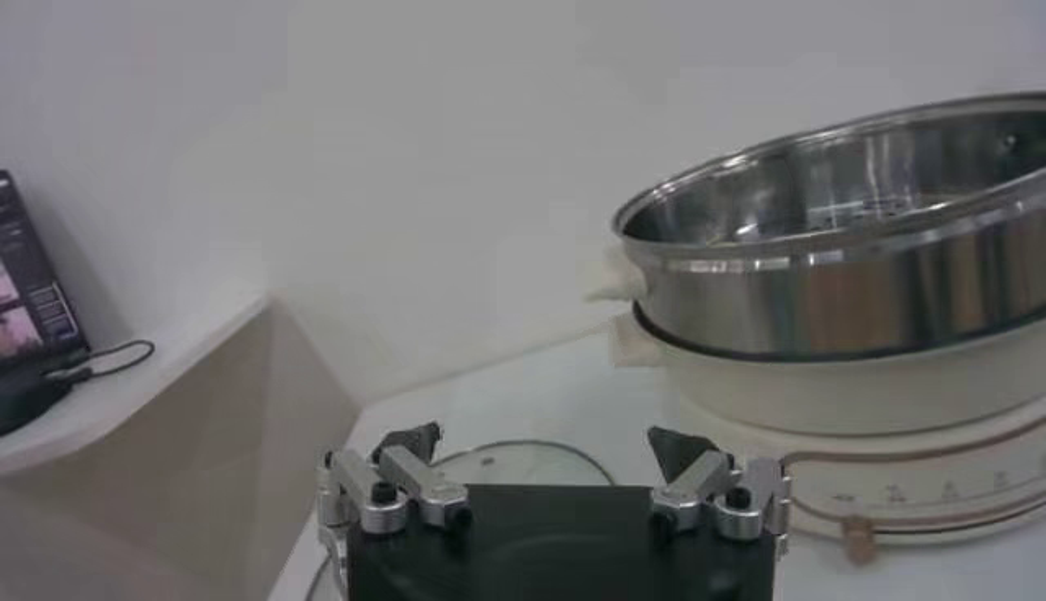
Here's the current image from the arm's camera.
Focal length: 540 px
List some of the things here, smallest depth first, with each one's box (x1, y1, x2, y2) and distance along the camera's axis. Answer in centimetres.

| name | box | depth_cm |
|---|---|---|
| electric steamer pot | [595, 93, 1046, 434] | 26.8 |
| black monitor | [0, 170, 88, 374] | 72.3 |

